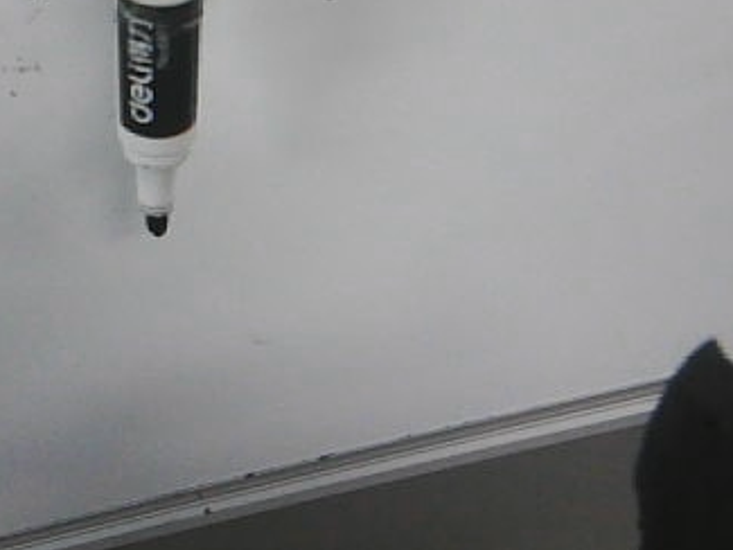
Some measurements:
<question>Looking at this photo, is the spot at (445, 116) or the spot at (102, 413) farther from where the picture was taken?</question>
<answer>The spot at (102, 413)</answer>
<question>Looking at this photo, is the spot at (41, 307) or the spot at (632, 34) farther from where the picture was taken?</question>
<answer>The spot at (41, 307)</answer>
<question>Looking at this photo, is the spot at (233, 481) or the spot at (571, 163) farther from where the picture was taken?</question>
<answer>The spot at (233, 481)</answer>
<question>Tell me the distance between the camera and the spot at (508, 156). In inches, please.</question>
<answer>9.6 inches</answer>
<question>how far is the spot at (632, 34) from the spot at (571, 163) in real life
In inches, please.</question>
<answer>1.3 inches</answer>
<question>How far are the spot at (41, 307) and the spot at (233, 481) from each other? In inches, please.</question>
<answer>3.5 inches</answer>
